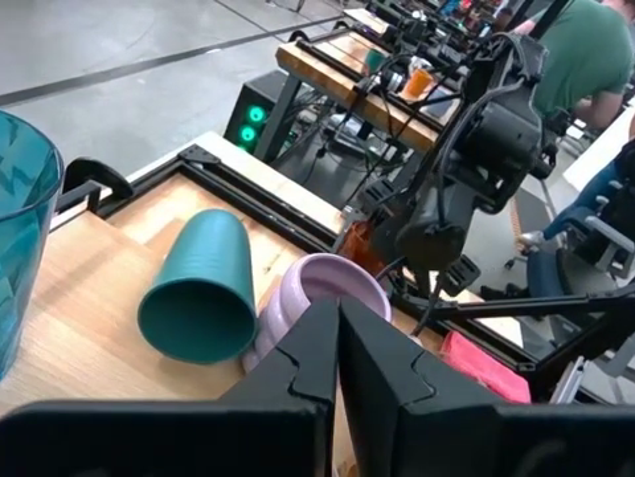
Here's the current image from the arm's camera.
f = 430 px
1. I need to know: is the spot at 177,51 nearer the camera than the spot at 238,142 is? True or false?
False
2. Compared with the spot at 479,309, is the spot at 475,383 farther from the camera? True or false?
False
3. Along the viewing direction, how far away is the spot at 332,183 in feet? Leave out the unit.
8.3
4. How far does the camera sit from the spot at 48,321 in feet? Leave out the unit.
1.0
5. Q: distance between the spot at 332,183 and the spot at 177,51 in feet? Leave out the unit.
5.7
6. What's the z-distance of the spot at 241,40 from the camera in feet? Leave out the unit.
13.2
